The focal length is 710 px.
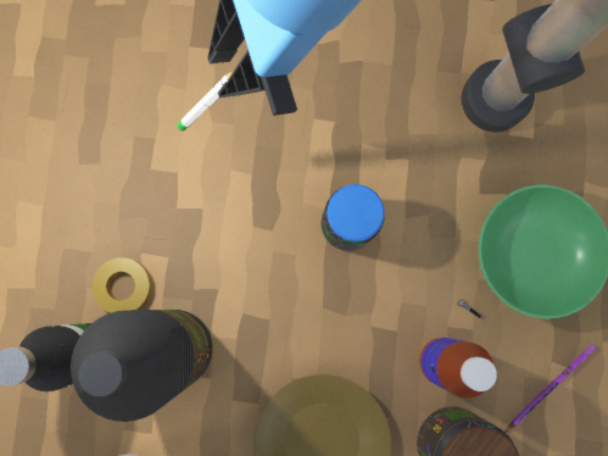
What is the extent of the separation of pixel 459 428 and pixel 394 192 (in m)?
0.278

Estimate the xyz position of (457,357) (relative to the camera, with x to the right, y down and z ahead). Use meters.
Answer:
(0.146, 0.124, 0.682)

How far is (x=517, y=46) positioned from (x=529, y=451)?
0.445 m

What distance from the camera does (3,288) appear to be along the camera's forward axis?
31.91 inches

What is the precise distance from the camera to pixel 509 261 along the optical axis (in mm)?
820

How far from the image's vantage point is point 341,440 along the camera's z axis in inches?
31.29

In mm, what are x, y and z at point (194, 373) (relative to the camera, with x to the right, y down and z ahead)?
(-103, 137, 675)

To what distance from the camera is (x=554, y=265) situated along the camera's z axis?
2.693 feet

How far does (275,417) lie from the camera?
78.8 centimetres

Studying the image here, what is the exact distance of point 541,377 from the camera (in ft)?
2.659

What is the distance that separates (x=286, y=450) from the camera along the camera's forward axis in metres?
0.792

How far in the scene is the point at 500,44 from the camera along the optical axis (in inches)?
33.60

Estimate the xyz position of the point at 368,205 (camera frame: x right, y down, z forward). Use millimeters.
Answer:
(65, -23, 722)

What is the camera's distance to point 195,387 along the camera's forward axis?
2.632ft
